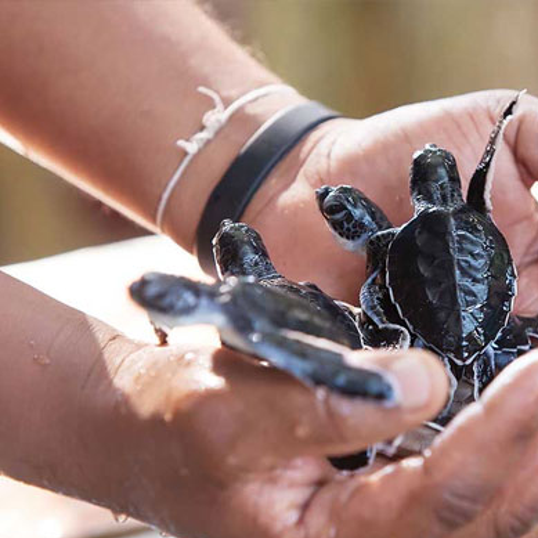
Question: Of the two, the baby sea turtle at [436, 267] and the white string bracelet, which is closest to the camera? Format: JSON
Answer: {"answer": "baby sea turtle"}

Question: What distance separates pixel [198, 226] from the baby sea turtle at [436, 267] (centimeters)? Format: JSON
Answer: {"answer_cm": 11.3}

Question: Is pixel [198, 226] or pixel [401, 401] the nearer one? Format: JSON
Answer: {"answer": "pixel [401, 401]"}

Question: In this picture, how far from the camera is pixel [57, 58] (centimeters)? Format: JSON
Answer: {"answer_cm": 50.3}

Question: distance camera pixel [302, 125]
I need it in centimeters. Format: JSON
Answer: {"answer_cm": 50.5}

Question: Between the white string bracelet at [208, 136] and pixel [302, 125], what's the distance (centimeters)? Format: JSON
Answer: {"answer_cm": 3.2}

